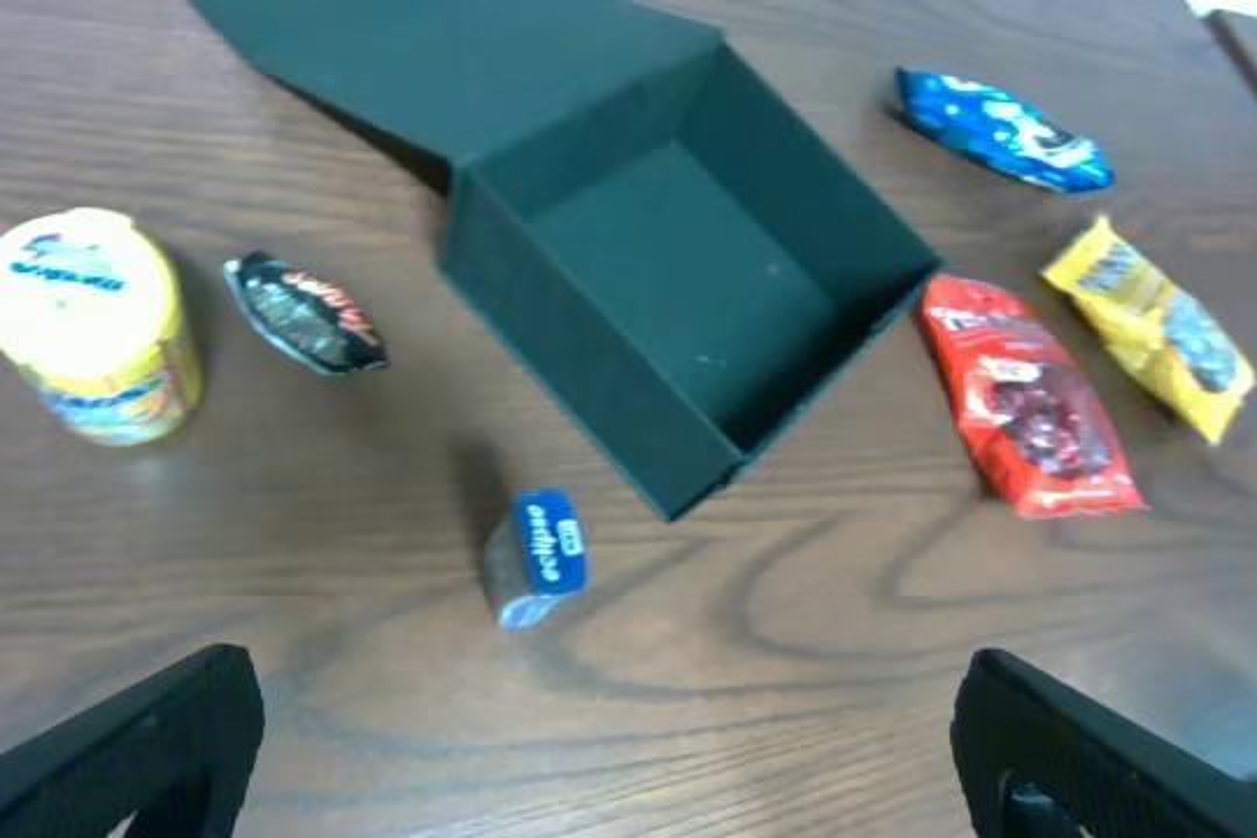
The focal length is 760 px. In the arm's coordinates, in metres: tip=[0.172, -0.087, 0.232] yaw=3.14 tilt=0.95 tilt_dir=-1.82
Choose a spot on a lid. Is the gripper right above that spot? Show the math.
Lid: at (75, 289)
Spot straight below the gripper: (400, 754)
Gap right in the image: about -0.128 m
Gap up in the image: about 0.133 m
Image right, in the arm's axes = (cos(yaw), sin(yaw)) = (cos(3.14), sin(3.14)) = (-1.000, 0.002)
Image up, in the arm's axes = (-sin(yaw), cos(yaw)) = (-0.002, -1.000)
Move = gap right * image right + gap up * image up = -0.128 * (-1.000, 0.002) + 0.133 * (-0.002, -1.000) = (0.128, -0.133) m
Goal = tip + move = (0.172, -0.087) + (0.128, -0.133) = (0.300, -0.220) m
Distance to move = sqrt(0.128^2 + (-0.133)^2) = 0.185 m
Lined up (within 0.02 m)? 0.185 >= 0.02, so no
